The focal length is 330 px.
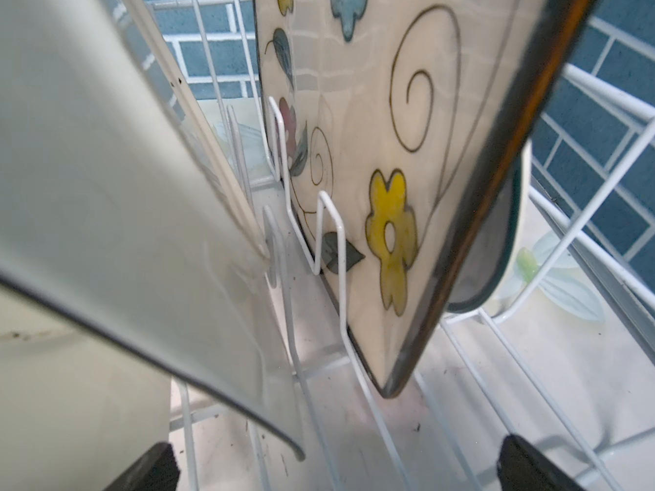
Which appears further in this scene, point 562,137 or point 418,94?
point 562,137

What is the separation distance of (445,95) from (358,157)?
0.051m

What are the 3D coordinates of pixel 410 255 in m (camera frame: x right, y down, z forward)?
(0.025, 0.003, 0.098)

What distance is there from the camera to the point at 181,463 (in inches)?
5.88

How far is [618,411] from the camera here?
0.166 m

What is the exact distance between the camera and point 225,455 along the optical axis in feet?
0.497

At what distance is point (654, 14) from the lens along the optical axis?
24.6cm

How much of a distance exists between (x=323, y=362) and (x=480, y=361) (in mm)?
89

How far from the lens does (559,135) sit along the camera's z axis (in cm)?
33.7

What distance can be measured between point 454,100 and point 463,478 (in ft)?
0.499

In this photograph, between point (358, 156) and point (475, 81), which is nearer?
point (475, 81)

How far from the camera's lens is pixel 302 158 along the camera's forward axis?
0.175 meters

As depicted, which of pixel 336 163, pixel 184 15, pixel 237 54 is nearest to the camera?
pixel 336 163

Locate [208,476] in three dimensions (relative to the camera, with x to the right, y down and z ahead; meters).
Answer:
(-0.054, 0.099, 0.146)

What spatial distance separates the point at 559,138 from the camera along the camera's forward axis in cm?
33.7

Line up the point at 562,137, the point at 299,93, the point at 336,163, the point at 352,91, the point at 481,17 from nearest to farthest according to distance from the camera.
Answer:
the point at 481,17 < the point at 352,91 < the point at 336,163 < the point at 299,93 < the point at 562,137

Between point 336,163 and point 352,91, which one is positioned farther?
point 336,163

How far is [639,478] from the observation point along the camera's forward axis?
14.5cm

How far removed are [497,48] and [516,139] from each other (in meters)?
0.015

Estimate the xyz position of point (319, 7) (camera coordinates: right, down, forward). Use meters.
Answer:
(-0.003, -0.088, 0.137)

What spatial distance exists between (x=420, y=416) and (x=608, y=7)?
0.345 m

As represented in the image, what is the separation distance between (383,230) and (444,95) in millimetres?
46

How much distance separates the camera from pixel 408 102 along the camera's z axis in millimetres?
91
